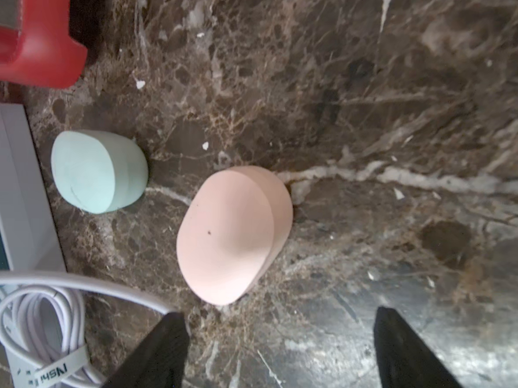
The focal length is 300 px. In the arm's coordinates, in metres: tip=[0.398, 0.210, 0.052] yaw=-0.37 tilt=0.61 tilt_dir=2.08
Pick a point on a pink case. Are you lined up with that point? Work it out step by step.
Pink case: pixel (234, 233)
Where the gripper would land if lowered straight down: (325, 273)
Gap right in the picture ≈ -0.028 m
Gap up in the picture ≈ 0.020 m
Picture right, in the arm's axes = (cos(yaw), sin(yaw)) = (cos(-0.37), sin(-0.37)) = (0.932, -0.362)
Picture up, in the arm's axes = (-sin(yaw), cos(yaw)) = (0.362, 0.932)
Move = gap right × picture right + gap up × picture up = -0.028 × (0.932, -0.362) + 0.020 × (0.362, 0.932) = (-0.019, 0.029) m
Target = tip + move = (0.398, 0.210) + (-0.019, 0.029) = (0.379, 0.239) m
Length of the move = √((-0.019)² + 0.029²) = 0.035 m
Lined up (within 0.02 m)? 0.035 ≥ 0.02, so no
